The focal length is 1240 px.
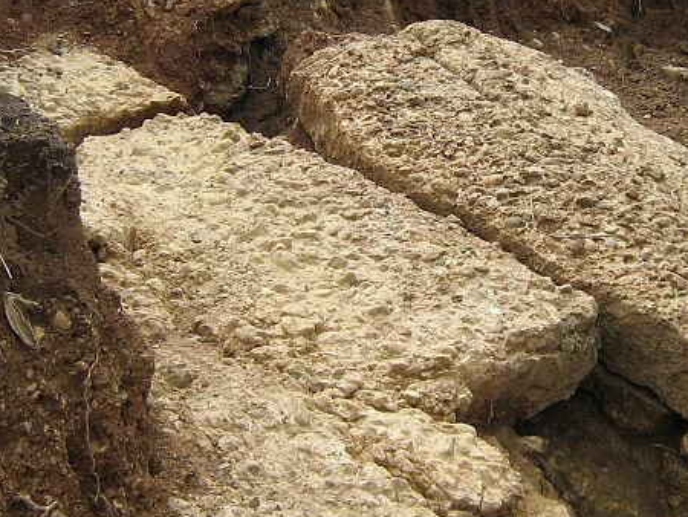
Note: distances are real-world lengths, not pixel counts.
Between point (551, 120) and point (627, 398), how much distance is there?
1000mm

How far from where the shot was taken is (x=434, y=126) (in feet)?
12.9

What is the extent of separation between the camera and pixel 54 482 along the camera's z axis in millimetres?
2441

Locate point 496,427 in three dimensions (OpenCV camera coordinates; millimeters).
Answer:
(391, 434, 3193)

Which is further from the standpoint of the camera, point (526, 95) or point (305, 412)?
point (526, 95)

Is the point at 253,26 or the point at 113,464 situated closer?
the point at 113,464

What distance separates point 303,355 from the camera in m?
3.11

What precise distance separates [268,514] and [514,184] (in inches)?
58.2

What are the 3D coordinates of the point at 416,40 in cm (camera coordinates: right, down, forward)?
(25, -77, 434)

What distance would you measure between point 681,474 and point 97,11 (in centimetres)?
290

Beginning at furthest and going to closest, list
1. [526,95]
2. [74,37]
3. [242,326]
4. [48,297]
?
[74,37]
[526,95]
[242,326]
[48,297]

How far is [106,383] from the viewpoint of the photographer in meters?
2.57

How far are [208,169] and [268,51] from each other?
46.5 inches

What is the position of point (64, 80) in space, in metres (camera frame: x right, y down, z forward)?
(-0.98, -0.63, 4.46)

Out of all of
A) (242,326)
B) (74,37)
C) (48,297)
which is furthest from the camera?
(74,37)

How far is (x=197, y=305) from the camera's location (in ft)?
10.8

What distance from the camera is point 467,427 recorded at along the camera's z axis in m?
2.94

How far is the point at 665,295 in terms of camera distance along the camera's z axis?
338cm

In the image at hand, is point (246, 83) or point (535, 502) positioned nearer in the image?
point (535, 502)

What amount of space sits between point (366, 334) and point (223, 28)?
207 centimetres

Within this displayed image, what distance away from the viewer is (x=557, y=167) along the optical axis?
376 centimetres

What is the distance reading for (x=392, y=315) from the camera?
10.5ft

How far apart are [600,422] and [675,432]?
0.21 m
